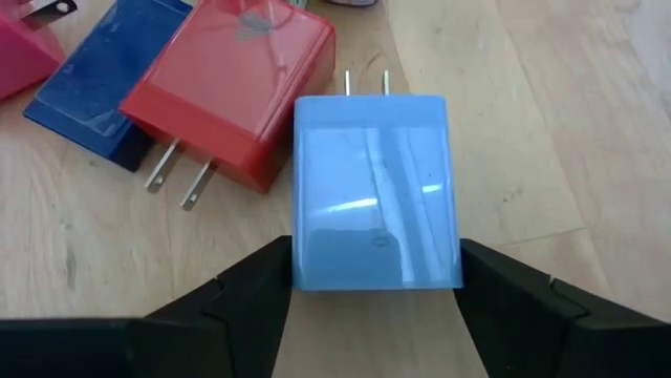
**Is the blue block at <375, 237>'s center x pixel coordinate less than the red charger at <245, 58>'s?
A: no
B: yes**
A

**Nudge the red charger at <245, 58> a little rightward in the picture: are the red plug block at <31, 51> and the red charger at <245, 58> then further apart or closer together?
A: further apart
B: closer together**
A

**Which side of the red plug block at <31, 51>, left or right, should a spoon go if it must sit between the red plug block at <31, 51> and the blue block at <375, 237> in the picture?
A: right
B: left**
A

